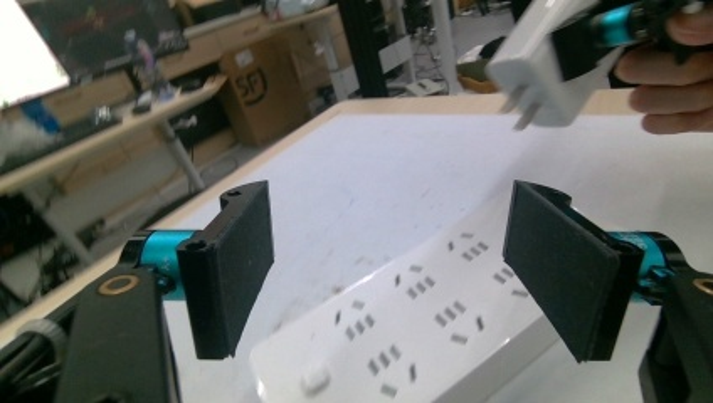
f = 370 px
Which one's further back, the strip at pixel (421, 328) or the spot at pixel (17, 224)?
the spot at pixel (17, 224)

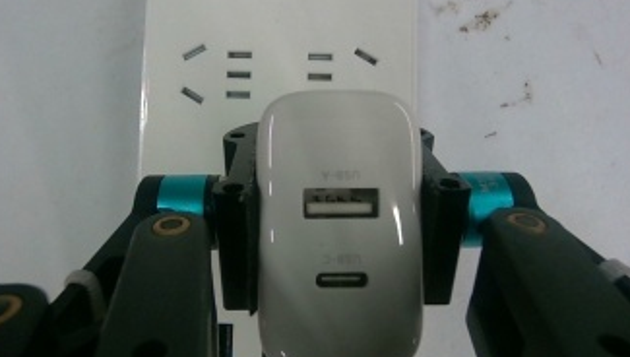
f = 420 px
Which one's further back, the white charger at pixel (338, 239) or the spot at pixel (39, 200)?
the spot at pixel (39, 200)

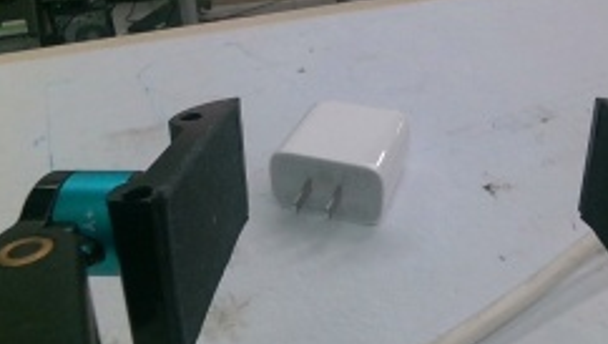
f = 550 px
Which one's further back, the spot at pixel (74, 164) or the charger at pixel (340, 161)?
the spot at pixel (74, 164)

